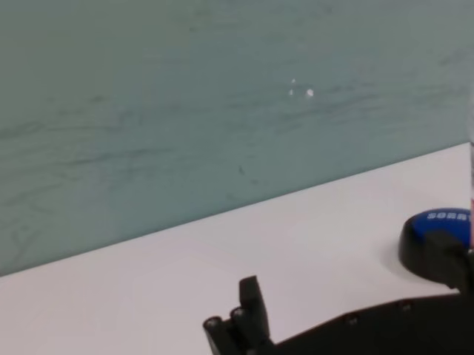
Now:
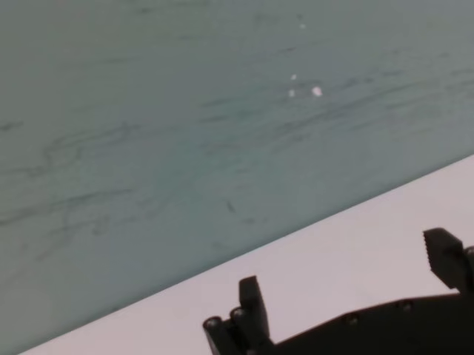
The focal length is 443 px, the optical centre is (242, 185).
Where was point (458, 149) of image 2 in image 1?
[421, 147]
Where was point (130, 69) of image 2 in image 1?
[180, 67]
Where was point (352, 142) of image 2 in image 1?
[335, 133]
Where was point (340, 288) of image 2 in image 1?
[308, 227]
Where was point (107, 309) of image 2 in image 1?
[149, 231]
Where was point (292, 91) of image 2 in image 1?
[291, 91]
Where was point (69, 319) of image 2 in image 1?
[123, 233]
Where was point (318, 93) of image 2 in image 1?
[311, 94]
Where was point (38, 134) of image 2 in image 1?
[117, 105]
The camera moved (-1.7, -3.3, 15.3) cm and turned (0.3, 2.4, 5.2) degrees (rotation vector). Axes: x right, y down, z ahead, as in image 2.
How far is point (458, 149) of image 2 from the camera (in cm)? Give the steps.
In image 1: (421, 147)
Lens distortion: small
Without the rotation = (421, 147) rotated by (-0.3, -2.4, -5.2) degrees = (396, 135)
Shift in x = 396 − 458 = -62 px
Pixels from centre = 396 − 242 = 154 px
Depth = (focal length × move right − pixels from centre × move ahead) ÷ shift = (443 × (-1.7) − 154 × 15.3) ÷ (-62) = (-753.1 − 2356.2) ÷ (-62) = -3109.3 ÷ (-62) = 50.2 cm
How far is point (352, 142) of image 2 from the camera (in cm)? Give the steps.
In image 1: (335, 133)
Lens distortion: small
Without the rotation = (335, 133) rotated by (-0.3, -2.4, -5.2) degrees = (311, 128)
Shift in x = 311 − 352 = -41 px
Pixels from centre = 311 − 242 = 69 px
Depth = (focal length × move right − pixels from centre × move ahead) ÷ shift = (443 × (-1.7) − 69 × 15.3) ÷ (-41) = (-753.1 − 1055.7) ÷ (-41) = -1808.8 ÷ (-41) = 44.1 cm
